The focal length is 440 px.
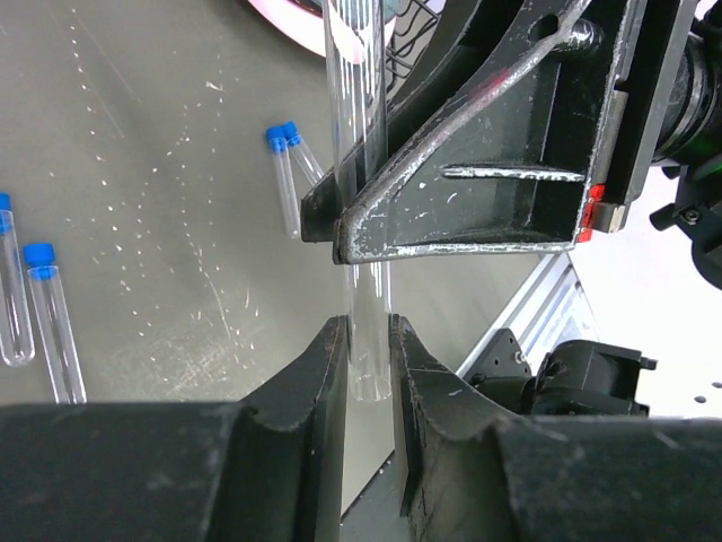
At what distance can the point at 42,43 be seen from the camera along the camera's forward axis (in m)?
0.246

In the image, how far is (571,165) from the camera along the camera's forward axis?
0.135 meters

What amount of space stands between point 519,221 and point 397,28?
391 mm

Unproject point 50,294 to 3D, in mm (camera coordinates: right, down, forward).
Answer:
(-165, 12, 227)

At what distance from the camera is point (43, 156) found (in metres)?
0.236

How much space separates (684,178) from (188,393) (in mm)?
290

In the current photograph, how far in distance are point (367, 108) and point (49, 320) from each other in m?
0.212

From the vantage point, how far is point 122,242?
25.5 cm

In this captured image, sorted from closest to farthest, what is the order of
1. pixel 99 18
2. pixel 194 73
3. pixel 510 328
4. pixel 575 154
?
pixel 575 154 < pixel 99 18 < pixel 194 73 < pixel 510 328

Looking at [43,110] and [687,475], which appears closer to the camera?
[687,475]

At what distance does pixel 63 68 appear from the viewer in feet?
0.824

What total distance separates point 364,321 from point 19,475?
0.113 m

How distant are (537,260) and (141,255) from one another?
1.587 ft

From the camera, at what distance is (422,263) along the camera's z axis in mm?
427

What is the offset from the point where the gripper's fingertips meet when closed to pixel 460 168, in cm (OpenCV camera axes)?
(2.5, -4.8, -2.6)

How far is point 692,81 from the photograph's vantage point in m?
0.161

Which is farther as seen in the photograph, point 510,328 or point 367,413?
point 510,328

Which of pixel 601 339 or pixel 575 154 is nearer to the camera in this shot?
pixel 575 154

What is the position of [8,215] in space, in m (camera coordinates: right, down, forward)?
(-0.179, -0.028, 0.218)

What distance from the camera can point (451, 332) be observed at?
438 mm

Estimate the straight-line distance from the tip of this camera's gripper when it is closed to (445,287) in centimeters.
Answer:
30.4

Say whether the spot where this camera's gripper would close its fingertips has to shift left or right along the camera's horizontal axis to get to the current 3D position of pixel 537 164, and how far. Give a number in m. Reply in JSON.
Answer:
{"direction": "right", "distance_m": 0.053}

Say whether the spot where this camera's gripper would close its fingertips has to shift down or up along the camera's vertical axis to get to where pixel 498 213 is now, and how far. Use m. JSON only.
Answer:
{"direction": "up", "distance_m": 0.037}

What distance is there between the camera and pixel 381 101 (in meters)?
0.109

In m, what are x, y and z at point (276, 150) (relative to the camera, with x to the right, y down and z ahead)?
(-0.068, -0.092, 0.334)

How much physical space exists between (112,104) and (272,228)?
12.5 centimetres

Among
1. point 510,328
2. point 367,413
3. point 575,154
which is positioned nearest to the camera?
point 575,154
